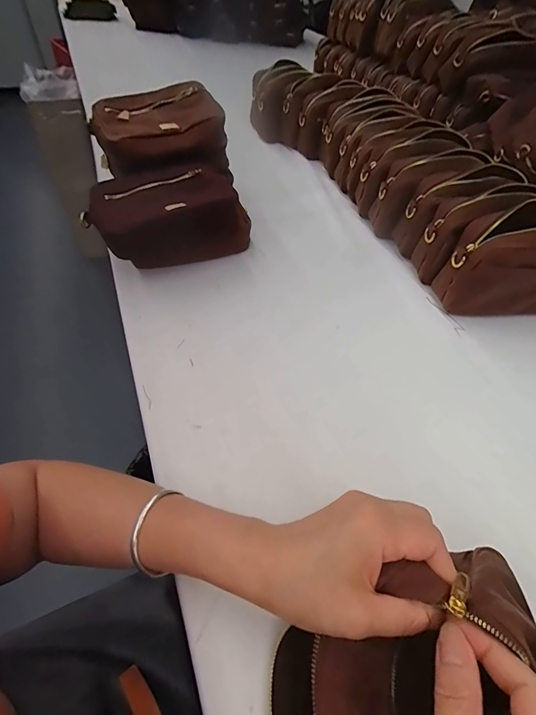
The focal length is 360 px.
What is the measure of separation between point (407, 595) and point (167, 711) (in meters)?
0.315

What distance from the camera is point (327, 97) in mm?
780

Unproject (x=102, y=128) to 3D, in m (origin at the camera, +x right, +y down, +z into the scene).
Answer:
(-0.250, -0.347, 0.546)

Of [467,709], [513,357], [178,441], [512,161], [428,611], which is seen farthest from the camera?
[512,161]

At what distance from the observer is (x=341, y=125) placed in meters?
0.713

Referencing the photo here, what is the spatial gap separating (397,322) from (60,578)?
548 millimetres

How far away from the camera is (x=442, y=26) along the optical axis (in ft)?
2.840

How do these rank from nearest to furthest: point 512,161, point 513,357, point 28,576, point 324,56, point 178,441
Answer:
point 178,441 < point 28,576 < point 513,357 < point 512,161 < point 324,56

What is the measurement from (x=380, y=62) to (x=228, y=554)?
1.396 metres

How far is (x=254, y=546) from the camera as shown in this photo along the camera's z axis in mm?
228

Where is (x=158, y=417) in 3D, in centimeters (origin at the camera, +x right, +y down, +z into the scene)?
(-11.6, 6.3, 38.3)

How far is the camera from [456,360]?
19.12 inches

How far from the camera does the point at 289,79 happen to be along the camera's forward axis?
0.834 metres

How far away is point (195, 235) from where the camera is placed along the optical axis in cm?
53.5

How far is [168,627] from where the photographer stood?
40.5 cm

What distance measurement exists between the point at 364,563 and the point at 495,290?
1.379 ft

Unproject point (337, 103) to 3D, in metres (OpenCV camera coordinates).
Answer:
(0.148, -0.538, 0.766)

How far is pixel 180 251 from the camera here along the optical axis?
0.543 metres

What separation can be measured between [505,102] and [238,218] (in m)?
0.660

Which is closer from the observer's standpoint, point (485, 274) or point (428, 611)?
point (428, 611)

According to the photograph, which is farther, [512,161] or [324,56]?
[324,56]

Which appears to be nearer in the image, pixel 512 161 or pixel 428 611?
pixel 428 611

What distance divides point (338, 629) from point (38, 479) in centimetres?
24.5
